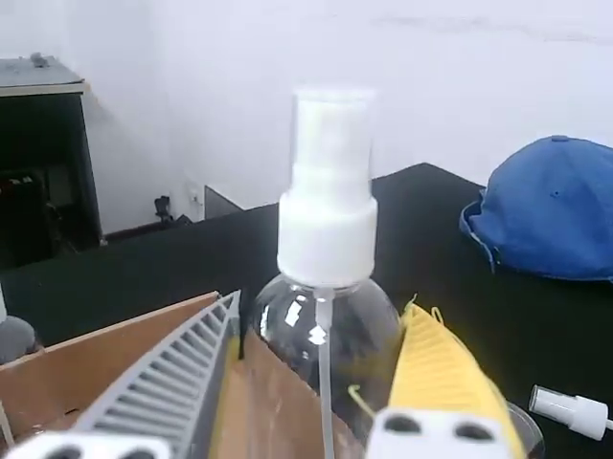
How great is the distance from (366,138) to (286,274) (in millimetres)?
40

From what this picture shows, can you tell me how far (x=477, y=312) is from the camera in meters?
0.39

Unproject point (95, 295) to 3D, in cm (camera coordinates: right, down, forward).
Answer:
(-17.7, 6.5, 38.9)

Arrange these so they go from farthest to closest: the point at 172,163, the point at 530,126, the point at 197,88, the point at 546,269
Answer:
the point at 172,163 > the point at 197,88 > the point at 530,126 > the point at 546,269

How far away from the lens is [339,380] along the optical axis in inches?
4.10

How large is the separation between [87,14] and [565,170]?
1397mm

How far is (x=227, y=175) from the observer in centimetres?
122.6

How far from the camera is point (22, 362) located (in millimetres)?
229

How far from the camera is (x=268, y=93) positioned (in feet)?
3.27

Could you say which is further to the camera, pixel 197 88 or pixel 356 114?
pixel 197 88

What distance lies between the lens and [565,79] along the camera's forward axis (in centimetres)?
54.0

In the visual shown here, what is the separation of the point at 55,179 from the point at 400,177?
1.22 m

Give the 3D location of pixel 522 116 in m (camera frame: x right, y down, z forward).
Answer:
(0.306, -0.144, 0.588)

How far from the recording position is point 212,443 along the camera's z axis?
9.0cm

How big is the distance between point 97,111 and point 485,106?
123.2 centimetres

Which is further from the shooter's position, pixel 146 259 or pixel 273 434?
pixel 146 259

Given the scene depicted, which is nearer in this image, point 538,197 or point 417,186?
point 538,197

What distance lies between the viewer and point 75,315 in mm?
365

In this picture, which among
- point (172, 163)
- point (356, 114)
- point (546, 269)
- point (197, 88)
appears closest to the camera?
point (356, 114)

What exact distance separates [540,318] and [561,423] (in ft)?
0.38

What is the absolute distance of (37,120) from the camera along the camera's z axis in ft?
4.37

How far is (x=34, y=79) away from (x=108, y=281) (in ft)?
3.90

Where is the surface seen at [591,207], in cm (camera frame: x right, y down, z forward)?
(26.4, -1.4, 38.8)
